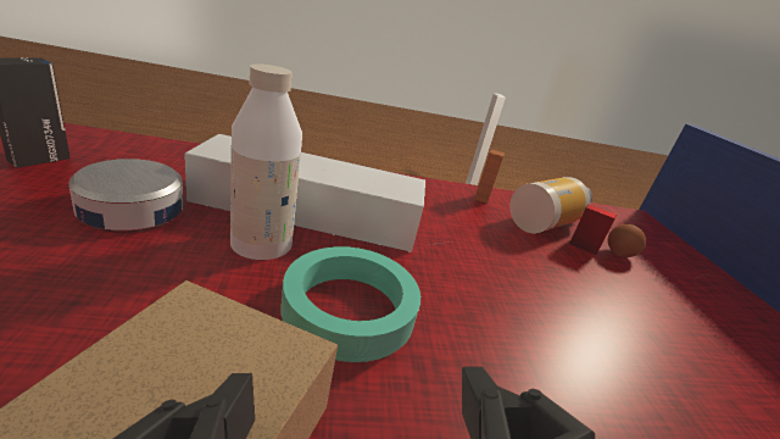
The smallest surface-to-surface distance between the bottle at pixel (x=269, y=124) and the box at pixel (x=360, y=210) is 0.5in.
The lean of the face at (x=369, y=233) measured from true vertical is 0 degrees.
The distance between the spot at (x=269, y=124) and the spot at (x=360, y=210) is 4.9in.
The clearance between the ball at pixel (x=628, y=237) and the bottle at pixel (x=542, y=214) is 1.5in.
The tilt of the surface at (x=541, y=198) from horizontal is 89 degrees.
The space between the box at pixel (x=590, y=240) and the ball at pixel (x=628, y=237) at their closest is 0.3in.
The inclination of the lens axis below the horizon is 28 degrees.
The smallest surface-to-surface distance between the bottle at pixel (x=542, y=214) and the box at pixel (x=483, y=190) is 1.4in.
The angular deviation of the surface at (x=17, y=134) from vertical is 0 degrees.
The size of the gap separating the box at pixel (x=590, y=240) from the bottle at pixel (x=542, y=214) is 0.4in.
